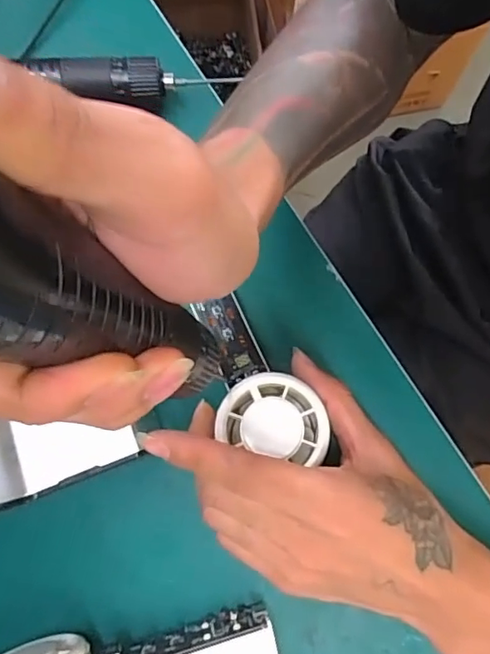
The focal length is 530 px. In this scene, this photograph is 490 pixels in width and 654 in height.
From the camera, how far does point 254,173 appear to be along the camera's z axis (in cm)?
18.3

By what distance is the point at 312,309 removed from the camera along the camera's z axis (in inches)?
13.43

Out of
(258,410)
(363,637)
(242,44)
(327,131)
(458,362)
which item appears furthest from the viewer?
(242,44)

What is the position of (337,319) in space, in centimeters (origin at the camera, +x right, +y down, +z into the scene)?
(6.1, -0.6, 34.1)

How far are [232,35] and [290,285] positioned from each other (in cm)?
93.2

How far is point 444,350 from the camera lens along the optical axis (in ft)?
1.45

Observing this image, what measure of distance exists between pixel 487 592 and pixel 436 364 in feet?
0.70

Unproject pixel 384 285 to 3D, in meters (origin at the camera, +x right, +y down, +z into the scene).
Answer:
(0.121, -0.038, 0.452)

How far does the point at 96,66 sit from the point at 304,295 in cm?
20.3

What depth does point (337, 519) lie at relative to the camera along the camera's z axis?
0.760 ft

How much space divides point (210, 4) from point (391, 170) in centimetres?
70.7

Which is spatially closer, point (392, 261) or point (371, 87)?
point (371, 87)

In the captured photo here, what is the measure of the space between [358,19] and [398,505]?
0.25 meters

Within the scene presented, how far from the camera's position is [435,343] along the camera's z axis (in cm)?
44.4

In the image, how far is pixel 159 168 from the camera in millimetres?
116

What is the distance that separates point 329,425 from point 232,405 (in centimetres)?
5.0

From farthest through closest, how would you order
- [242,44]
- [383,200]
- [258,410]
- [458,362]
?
[242,44], [383,200], [458,362], [258,410]

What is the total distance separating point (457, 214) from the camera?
442 mm

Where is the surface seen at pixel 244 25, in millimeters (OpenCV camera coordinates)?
(1, -620, 1041)

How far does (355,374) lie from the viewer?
33.6 centimetres

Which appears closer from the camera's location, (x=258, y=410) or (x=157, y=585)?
(x=258, y=410)

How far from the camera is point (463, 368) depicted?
0.44 metres

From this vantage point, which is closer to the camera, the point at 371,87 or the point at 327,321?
the point at 371,87
